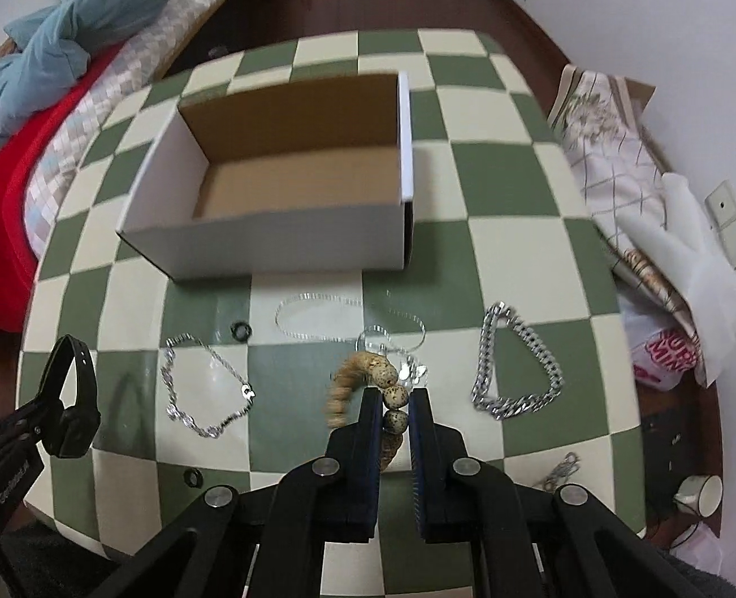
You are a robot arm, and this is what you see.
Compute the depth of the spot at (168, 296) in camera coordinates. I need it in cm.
Roughly 23.6 centimetres.
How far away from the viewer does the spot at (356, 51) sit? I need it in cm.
About 33.6 centimetres.
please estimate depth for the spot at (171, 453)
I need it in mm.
Roughly 193 millimetres.
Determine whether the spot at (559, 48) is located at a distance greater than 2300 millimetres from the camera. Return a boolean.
false
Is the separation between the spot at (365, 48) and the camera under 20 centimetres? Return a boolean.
false
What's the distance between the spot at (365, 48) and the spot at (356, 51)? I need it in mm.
About 12 millimetres.
